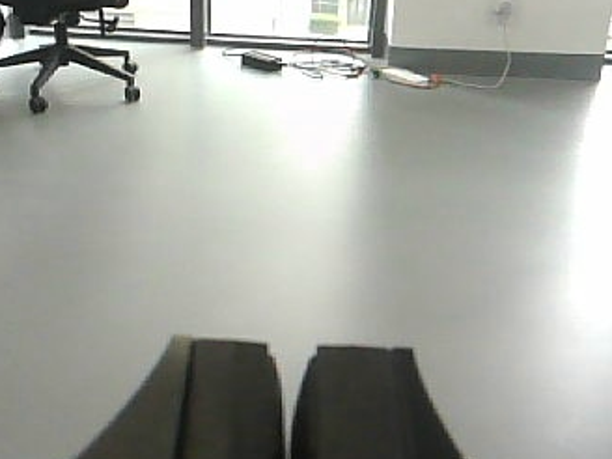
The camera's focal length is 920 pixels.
Question: which is deeper the surface at (243, 165) or the surface at (140, 77)
Answer in a sentence.
Answer: Comparing how far the surface at (243, 165) and the surface at (140, 77) are from the camera, the farther is the surface at (140, 77).

Question: From the camera's point of view, is the surface at (443, 137) or the surface at (456, 38) farther away? Answer in a sentence.
Answer: Between the surface at (456, 38) and the surface at (443, 137), the one lying at greater depth is the surface at (456, 38).

Question: Given the surface at (219, 349) and the surface at (260, 172), return the one farther from the camera. Answer in a sentence.
Answer: In this photo, of the surface at (219, 349) and the surface at (260, 172), the more distant one is the surface at (260, 172).

Question: Depth to the surface at (148, 347), please. Answer in a sentence.
Answer: The range from the camera to the surface at (148, 347) is 1.84 m.

